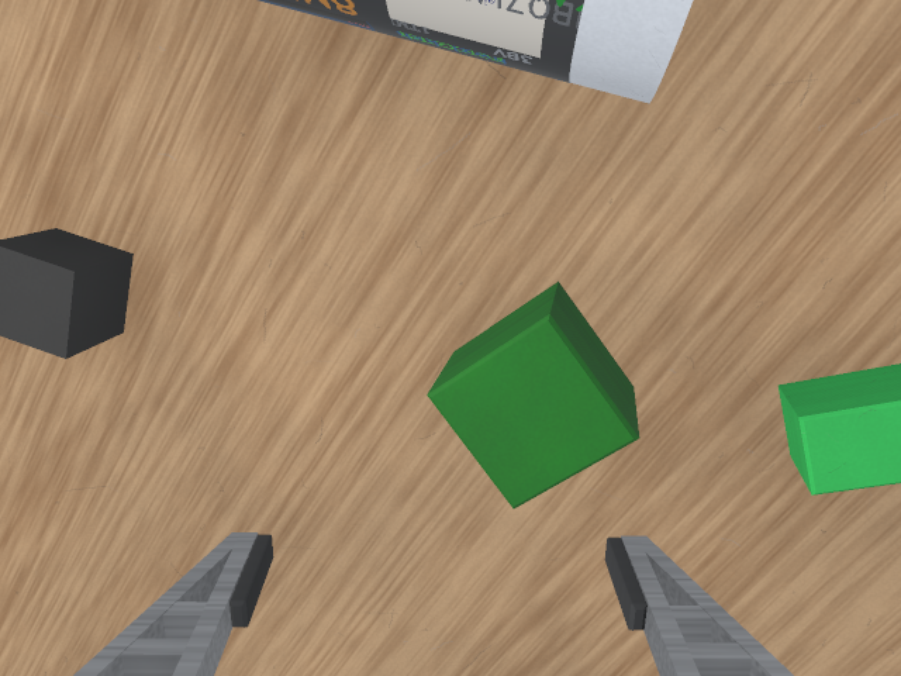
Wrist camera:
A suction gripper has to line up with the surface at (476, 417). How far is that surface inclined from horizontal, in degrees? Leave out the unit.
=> 0
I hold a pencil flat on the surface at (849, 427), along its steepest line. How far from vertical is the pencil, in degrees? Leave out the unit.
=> 90
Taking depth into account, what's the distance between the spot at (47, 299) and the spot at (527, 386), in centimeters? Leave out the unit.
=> 12.3
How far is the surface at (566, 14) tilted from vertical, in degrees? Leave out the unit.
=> 40
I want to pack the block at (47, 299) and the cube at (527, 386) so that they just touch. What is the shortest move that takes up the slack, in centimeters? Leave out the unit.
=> 9.4
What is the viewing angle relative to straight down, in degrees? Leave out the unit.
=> 20
